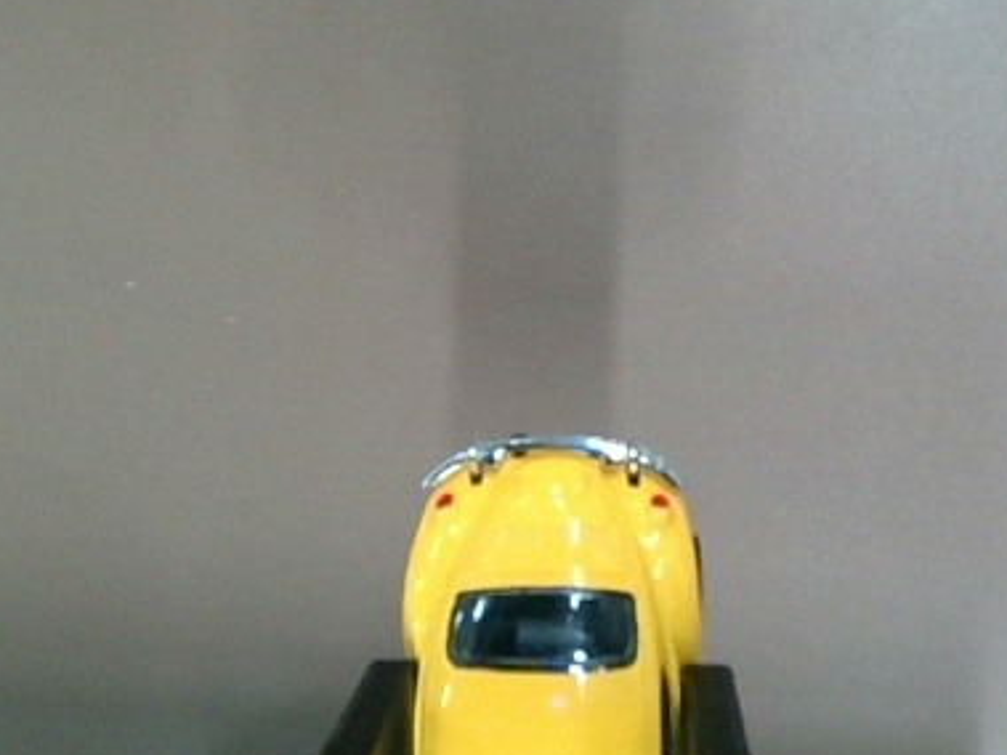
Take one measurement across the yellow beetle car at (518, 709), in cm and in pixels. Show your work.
Real span ≈ 3.7 cm
Endpoints: (415, 709), (678, 709)
Span in the image = 678 − 415 = 263 px
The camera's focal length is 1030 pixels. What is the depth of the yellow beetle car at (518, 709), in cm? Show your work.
Distance from the camera = focal length × real span / span in the image = 1030 × 3.7 / 263 = 14.5 cm
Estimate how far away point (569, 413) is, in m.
0.321
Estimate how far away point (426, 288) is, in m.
0.324
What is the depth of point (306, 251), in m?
0.328
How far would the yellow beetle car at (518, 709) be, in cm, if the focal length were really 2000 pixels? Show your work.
Distance from the camera = focal length × real span / span in the image = 2000 × 3.7 / 263 = 28.1 cm
